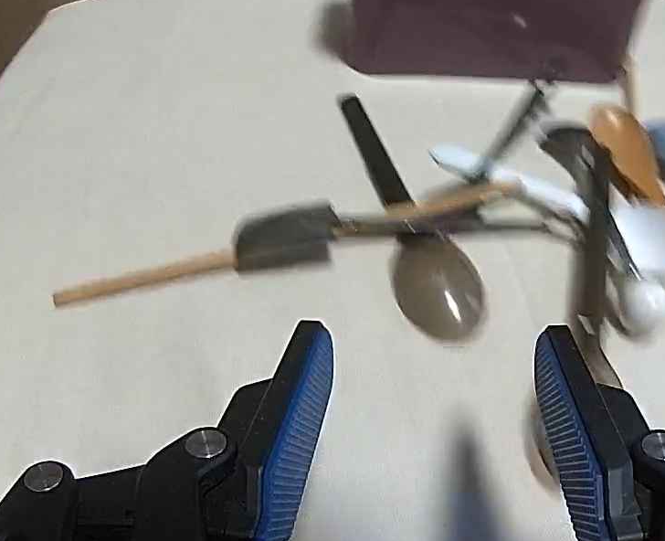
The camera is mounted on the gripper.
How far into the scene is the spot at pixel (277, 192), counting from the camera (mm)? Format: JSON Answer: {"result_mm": 257}
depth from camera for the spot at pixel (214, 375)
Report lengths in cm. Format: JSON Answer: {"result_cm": 19.4}
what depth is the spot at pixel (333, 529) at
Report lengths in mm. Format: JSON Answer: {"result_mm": 157}
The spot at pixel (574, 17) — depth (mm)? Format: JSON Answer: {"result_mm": 284}
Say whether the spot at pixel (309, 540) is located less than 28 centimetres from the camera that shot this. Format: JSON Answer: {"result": true}
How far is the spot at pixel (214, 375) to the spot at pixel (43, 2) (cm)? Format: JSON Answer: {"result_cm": 43.5}
